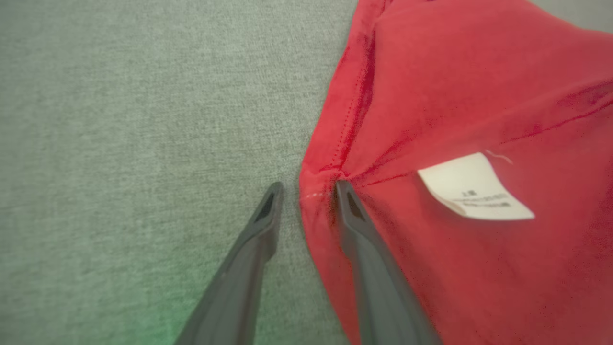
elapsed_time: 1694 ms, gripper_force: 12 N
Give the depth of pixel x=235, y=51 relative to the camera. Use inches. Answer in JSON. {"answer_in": 4.8}
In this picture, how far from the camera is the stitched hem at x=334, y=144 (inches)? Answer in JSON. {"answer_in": 4.4}
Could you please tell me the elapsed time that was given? The elapsed time given is 1694 ms.
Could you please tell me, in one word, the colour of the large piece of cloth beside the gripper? Red
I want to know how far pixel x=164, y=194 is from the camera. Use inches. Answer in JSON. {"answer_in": 3.7}
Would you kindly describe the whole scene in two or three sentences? A red piece of cloth with stitched seams lies on a plain grey-green surface, with a small white label attached to it. Two dark gripper fingers reach in from the bottom of the view, placed on either side of the cloth's edge.
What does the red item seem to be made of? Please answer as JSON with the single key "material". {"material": "fabric"}
